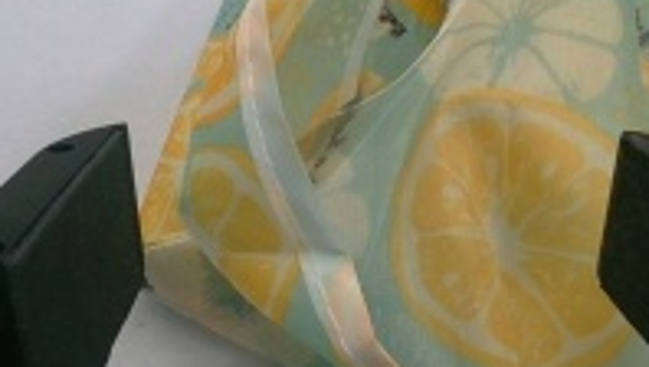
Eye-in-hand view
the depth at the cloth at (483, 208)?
123 mm from the camera.
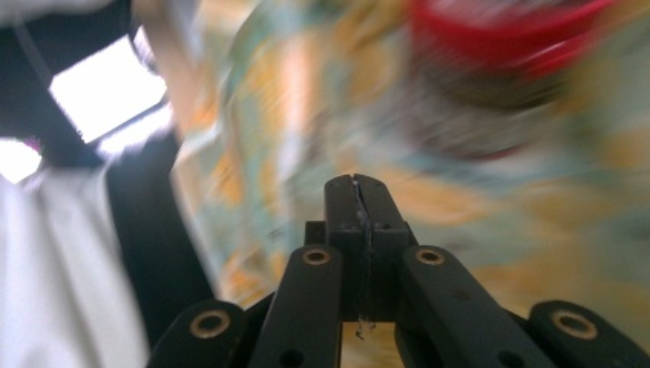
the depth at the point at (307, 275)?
64 mm from the camera.
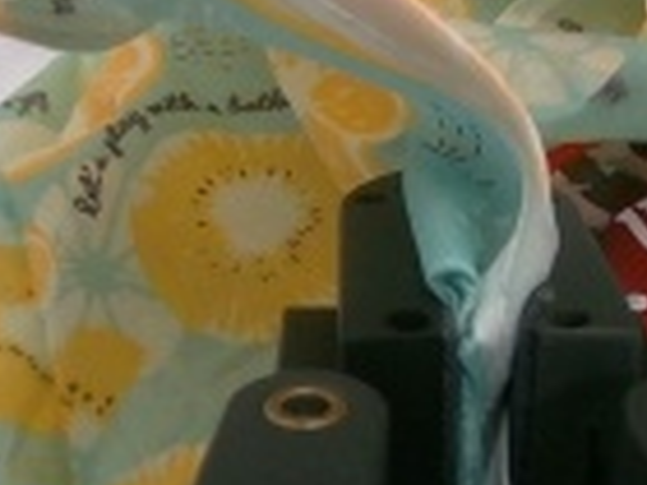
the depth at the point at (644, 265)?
159 mm from the camera.
